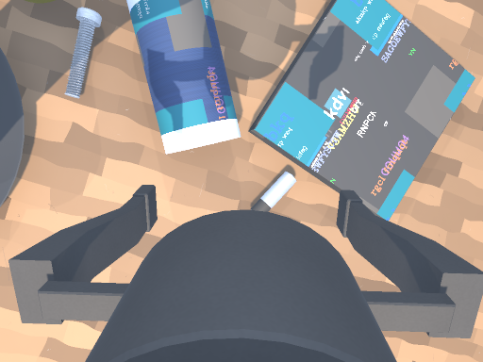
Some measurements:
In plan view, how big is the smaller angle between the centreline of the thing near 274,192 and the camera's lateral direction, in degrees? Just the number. 46
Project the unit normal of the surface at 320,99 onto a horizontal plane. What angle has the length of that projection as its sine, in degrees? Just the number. 0
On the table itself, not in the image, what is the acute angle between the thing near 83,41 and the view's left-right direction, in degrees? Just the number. 77
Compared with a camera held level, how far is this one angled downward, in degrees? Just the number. 78
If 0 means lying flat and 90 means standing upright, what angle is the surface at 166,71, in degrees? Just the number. 30
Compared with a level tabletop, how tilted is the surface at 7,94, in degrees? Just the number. 32
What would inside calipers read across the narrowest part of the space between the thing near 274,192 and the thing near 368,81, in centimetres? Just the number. 1.2
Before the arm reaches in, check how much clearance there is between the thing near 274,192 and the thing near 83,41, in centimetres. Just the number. 17.7
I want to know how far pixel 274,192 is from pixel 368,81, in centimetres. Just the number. 13.4
